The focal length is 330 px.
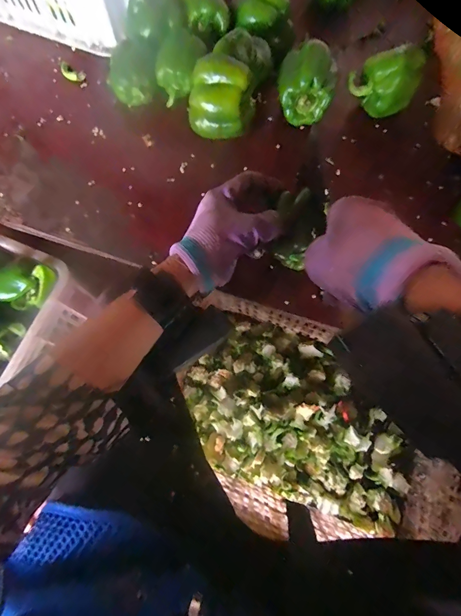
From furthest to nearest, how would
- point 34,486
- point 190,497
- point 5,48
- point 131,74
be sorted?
point 5,48
point 131,74
point 190,497
point 34,486

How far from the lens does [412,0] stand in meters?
0.515

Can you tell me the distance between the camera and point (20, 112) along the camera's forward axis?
46.4 centimetres

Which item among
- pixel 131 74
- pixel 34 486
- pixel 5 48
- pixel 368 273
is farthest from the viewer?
pixel 5 48

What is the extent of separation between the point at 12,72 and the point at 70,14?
5.03 inches

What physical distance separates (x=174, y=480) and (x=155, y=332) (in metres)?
0.167

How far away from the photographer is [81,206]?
40.1 centimetres

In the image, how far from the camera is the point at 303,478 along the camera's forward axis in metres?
0.642

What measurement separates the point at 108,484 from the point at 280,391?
396 millimetres

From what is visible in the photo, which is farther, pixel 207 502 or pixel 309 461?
pixel 309 461

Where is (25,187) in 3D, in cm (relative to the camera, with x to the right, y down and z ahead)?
(-26.8, -15.7, 43.1)

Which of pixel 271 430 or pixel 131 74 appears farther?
pixel 271 430

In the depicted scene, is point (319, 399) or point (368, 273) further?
point (319, 399)

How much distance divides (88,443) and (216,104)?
374 millimetres

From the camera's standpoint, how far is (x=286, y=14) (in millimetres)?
466

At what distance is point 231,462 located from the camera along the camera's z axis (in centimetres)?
62.2

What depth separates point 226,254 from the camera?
0.955 feet

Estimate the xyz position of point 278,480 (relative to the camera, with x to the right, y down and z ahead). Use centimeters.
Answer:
(8.7, 31.2, 59.6)

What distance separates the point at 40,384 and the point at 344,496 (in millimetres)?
608

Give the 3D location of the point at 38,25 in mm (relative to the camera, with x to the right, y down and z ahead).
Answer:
(-312, -460, 537)

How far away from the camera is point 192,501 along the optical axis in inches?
13.26

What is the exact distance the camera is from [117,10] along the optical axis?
468 mm

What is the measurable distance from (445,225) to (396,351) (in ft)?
0.936
